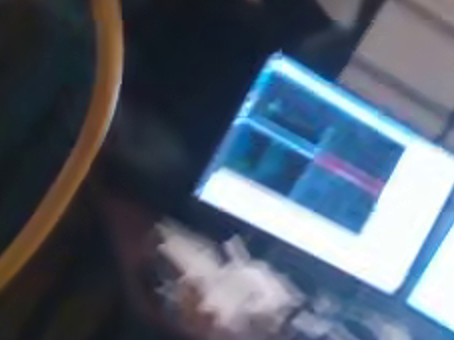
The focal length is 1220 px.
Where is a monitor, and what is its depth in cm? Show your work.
Pixel: (311, 167)
Edge pixels: (233, 123), (431, 227)
Apparent size = sqrt((431 - 233)^2 + (227 - 123)^2) = 224 px
Physical size ≈ 44.3 cm
Depth = focal length * physical size / apparent size = 1220 * 44.3 / 224 = 241.3 cm
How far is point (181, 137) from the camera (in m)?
2.716
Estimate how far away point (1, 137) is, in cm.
282.1
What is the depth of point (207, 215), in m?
2.443
